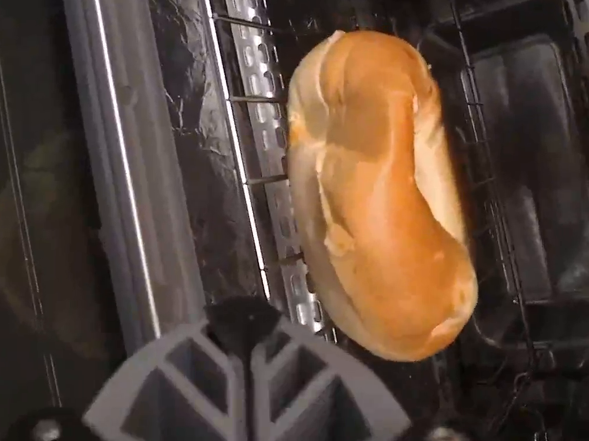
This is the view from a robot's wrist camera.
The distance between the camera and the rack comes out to 27.8 cm.
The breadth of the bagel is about 5.5 cm.
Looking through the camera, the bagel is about 15.4 cm away.
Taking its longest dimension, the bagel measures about 10.7 cm.
